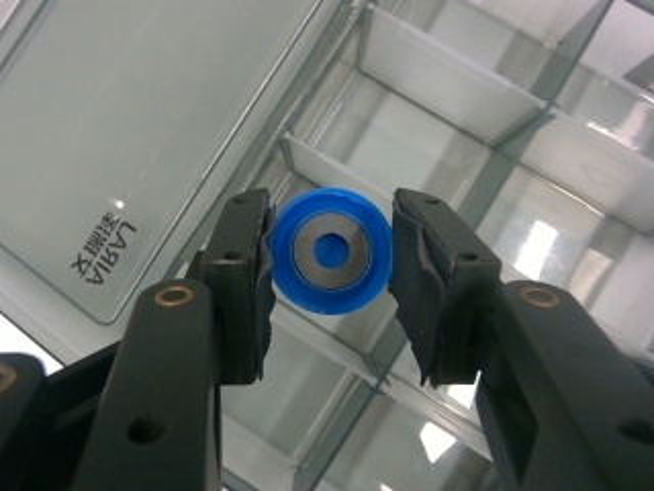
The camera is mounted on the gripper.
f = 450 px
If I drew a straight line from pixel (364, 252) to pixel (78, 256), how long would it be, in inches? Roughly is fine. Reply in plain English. Estimated: 5 inches.
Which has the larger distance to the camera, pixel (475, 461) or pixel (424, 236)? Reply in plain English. That's pixel (475, 461).
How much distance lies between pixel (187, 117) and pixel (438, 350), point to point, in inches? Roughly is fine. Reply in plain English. Around 6 inches.
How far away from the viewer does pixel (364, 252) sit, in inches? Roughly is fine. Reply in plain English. Maybe 4 inches.
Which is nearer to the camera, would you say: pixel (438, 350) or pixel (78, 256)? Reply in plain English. It's pixel (438, 350).
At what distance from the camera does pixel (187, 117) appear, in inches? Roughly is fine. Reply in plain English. 7 inches or so.
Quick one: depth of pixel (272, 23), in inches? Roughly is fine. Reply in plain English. About 7 inches.
